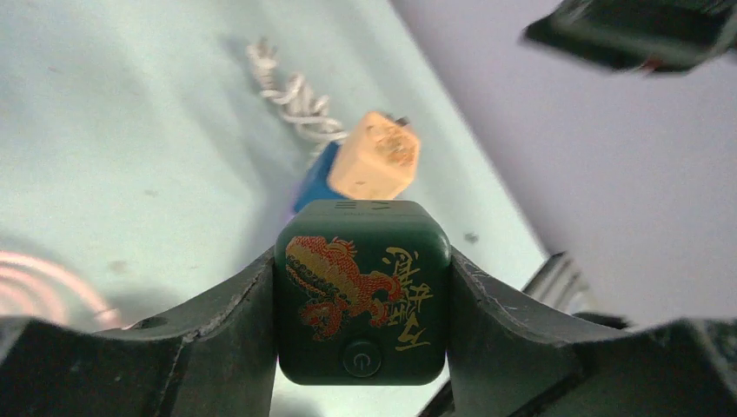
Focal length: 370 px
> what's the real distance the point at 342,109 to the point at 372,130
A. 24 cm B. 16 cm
A. 24 cm
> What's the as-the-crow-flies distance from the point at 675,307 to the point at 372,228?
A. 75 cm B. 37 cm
A. 75 cm
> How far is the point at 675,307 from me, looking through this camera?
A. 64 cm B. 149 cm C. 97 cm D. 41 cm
A. 64 cm
